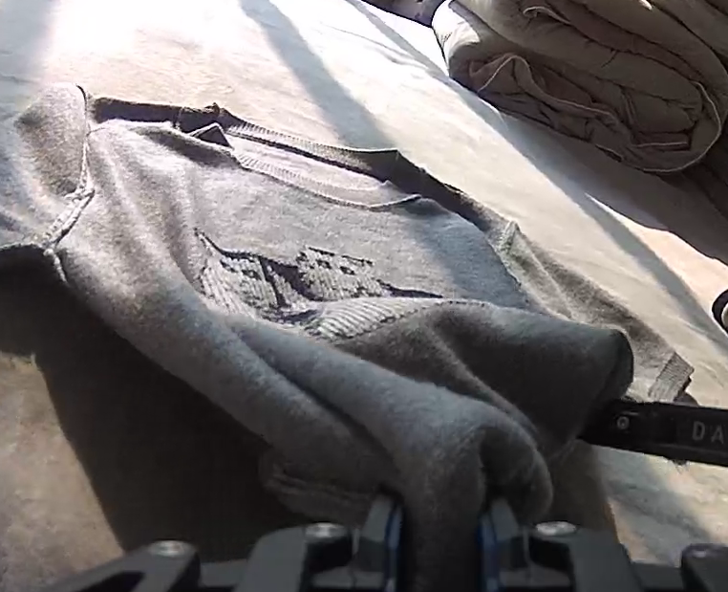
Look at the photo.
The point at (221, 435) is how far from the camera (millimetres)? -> Looks like 258 millimetres.
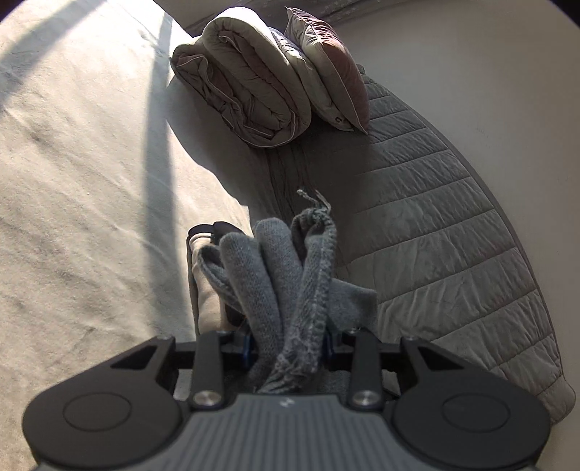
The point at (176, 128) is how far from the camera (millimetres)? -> Looks like 478 millimetres.
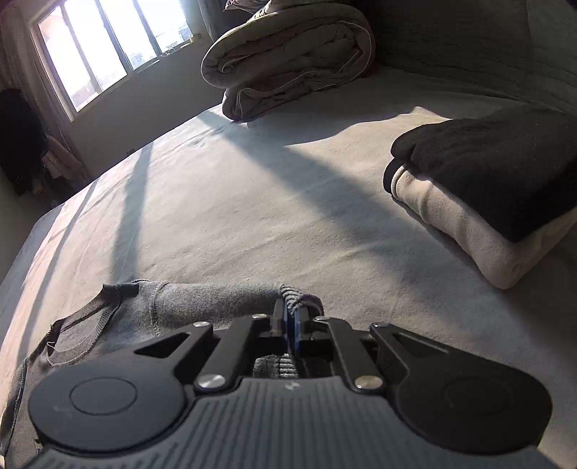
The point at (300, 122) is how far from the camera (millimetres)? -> Looks like 504 millimetres.
